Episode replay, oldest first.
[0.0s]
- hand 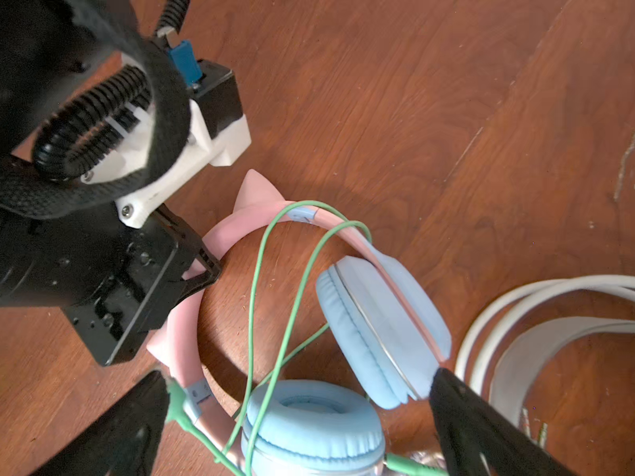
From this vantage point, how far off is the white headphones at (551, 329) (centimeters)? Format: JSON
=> {"value_cm": 19.1}
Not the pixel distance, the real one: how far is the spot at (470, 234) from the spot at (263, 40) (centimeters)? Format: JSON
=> {"value_cm": 24.2}
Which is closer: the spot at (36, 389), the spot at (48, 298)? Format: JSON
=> {"value": "spot at (48, 298)"}
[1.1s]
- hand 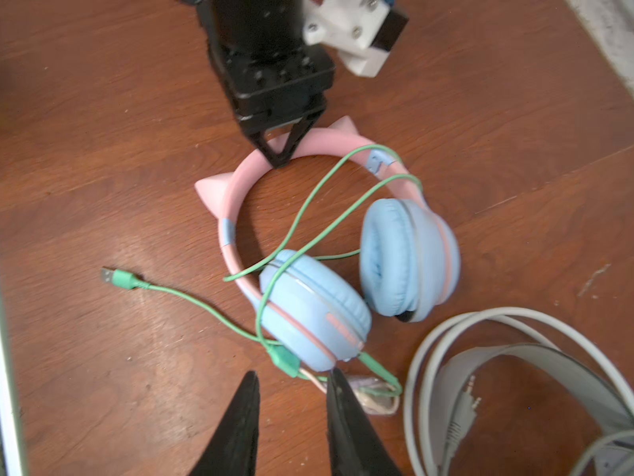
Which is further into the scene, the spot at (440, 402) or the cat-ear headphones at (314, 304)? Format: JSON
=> {"value": "spot at (440, 402)"}
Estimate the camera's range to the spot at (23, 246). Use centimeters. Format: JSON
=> {"value_cm": 21.6}
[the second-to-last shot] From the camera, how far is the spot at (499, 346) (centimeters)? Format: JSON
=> {"value_cm": 21.4}
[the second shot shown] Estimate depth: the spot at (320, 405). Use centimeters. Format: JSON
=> {"value_cm": 23.0}
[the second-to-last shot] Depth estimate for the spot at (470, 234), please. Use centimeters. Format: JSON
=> {"value_cm": 22.1}
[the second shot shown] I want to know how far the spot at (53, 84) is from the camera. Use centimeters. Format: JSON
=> {"value_cm": 24.9}
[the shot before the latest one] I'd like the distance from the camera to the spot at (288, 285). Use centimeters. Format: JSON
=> {"value_cm": 22.5}
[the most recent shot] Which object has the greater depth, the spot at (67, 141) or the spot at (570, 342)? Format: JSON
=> {"value": "spot at (570, 342)"}
